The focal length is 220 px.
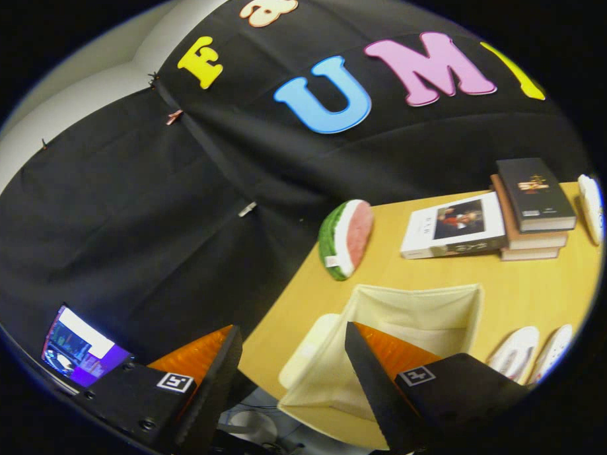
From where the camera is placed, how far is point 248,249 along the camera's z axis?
998 mm

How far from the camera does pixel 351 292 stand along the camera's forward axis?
546 mm

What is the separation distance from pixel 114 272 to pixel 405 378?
3.268 ft

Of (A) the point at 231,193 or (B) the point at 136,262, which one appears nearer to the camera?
(B) the point at 136,262

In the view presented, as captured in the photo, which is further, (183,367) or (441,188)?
(441,188)

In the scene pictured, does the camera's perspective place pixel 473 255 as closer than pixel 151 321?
Yes

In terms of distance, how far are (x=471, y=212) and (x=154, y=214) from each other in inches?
42.67

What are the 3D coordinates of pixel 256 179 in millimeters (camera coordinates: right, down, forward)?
(-220, -265, 990)

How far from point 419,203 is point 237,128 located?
0.780 metres

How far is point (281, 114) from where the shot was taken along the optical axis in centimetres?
73.0

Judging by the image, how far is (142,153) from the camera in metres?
0.720

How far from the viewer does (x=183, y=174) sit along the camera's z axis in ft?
2.764

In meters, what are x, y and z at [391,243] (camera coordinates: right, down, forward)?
(0.263, 0.051, 0.609)

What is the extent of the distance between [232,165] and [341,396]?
41.10 inches

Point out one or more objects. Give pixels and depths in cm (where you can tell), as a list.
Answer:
- wooden table [531, 290]
- cream fabric storage box [425, 310]: 27.4 cm
- watermelon slice [346, 238]: 57.6 cm

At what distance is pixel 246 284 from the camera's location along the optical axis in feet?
3.130

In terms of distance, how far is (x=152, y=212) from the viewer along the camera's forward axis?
2.450ft

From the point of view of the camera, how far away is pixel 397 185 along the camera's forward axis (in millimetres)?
757
